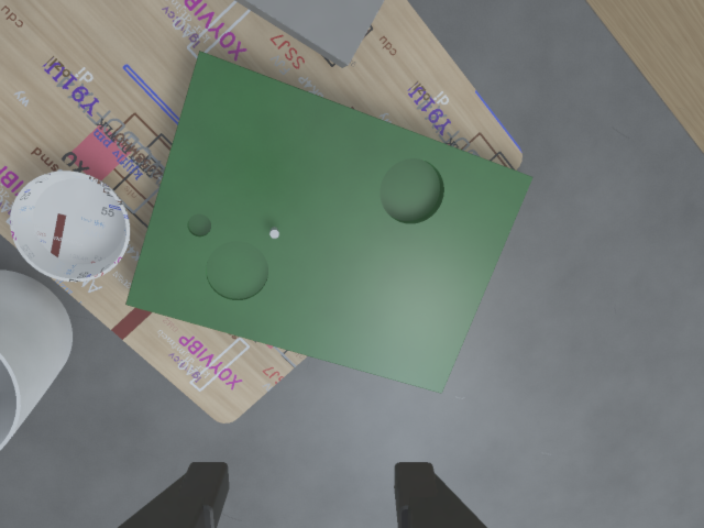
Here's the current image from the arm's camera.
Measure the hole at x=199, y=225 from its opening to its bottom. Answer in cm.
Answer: ~0.4 cm
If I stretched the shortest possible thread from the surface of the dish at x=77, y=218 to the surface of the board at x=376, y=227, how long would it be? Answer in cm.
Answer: ~0.8 cm
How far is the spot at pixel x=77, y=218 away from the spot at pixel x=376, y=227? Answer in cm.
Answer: ~18.3 cm
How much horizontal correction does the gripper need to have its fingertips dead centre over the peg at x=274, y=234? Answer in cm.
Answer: ~0.8 cm
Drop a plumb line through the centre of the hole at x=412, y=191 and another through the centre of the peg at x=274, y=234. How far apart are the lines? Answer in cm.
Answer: ~8.8 cm
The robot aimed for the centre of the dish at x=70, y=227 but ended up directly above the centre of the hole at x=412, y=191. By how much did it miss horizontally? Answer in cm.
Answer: ~20.4 cm
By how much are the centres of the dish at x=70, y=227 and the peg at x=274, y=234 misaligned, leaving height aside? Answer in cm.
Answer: ~11.8 cm
